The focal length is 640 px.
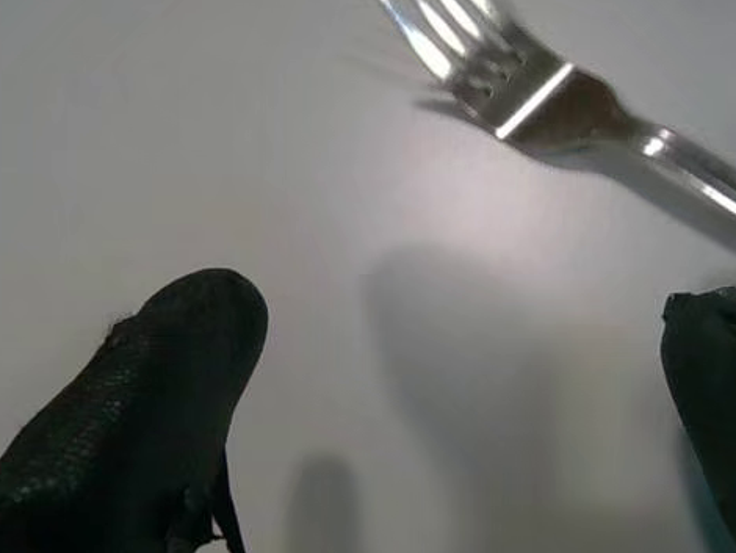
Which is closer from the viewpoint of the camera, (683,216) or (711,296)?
(711,296)

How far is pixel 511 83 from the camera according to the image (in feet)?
0.490

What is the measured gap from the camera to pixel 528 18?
0.524ft

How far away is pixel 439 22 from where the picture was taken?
0.161 m

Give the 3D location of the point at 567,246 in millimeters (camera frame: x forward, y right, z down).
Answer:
(145, 47, -7)

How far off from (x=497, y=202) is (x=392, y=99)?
0.042 meters

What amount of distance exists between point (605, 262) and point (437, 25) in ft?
0.245

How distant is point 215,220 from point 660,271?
4.54 inches

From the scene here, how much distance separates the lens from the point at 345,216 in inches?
6.51

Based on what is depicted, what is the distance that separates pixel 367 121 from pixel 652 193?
7.5 centimetres

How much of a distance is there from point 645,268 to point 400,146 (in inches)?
2.69

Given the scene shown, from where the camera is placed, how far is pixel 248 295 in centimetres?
10.3

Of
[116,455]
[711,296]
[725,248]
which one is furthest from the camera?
[725,248]

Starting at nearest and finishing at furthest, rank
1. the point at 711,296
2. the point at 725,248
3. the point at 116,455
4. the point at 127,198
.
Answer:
the point at 116,455
the point at 711,296
the point at 725,248
the point at 127,198

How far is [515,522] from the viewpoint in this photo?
13.1 cm

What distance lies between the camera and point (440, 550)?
0.135 m

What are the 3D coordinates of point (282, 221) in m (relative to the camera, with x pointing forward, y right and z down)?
(0.171, -0.022, -0.015)

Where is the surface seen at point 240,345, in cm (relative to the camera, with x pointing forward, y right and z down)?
(9.6, -1.9, 1.0)

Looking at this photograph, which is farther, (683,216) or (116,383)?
(683,216)

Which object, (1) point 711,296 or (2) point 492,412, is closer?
(1) point 711,296

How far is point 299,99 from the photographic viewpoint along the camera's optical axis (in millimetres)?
179

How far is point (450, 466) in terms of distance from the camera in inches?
5.49
